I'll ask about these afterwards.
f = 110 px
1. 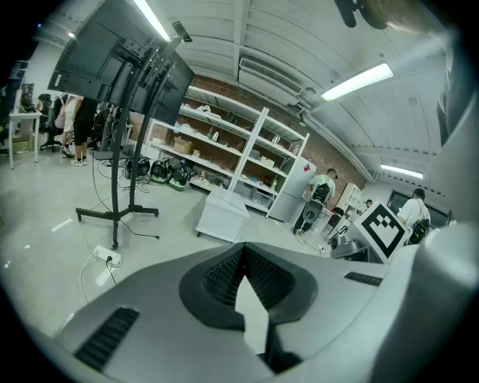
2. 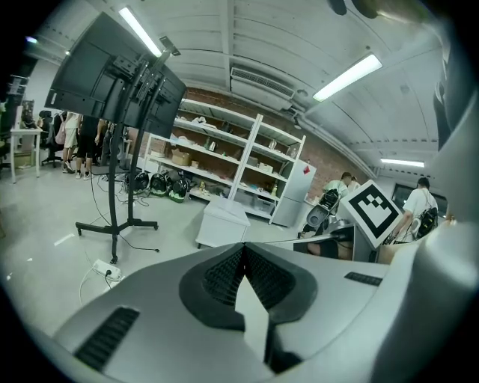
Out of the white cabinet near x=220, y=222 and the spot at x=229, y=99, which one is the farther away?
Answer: The spot at x=229, y=99.
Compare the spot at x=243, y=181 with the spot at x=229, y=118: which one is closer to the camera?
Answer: The spot at x=229, y=118.
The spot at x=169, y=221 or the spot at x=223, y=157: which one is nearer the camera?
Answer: The spot at x=169, y=221.
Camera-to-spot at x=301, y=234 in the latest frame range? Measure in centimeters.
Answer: 225 centimetres.
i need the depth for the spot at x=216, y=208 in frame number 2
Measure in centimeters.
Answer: 132 centimetres.
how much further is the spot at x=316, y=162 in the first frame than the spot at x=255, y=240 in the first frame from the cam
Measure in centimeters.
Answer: 130 centimetres.
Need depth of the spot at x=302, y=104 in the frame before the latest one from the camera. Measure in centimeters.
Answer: 205 centimetres.
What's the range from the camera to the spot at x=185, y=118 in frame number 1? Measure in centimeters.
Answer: 234 centimetres.
